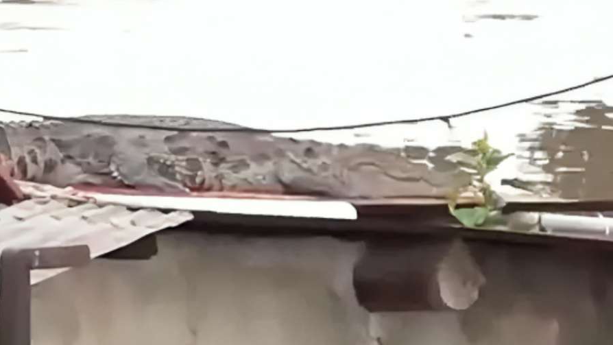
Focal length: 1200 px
[request] What is the distance between the camera and the crocodile? [centimeters] Digits only.
[reply] 413
[request] What's the camera's distance to the green plant? [centimeters] Digits only.
[reply] 407
[request] camera to point (475,140) distance pls
[centimeters] Digits only.
[reply] 409
[request] Give me the depth of point (385,312). [centimeters] Digits only.
[reply] 421
[request] From where this photo was taken, how far away is point (260,75)? [centimeters] Digits only.
[reply] 410
[request] Distance, the crocodile @ (152,158) to the green plant @ (478,183)? [centimeters] Digits only.
[reply] 112
[request] Depth estimate for point (611,151), please. [centimeters] Digits only.
[reply] 410
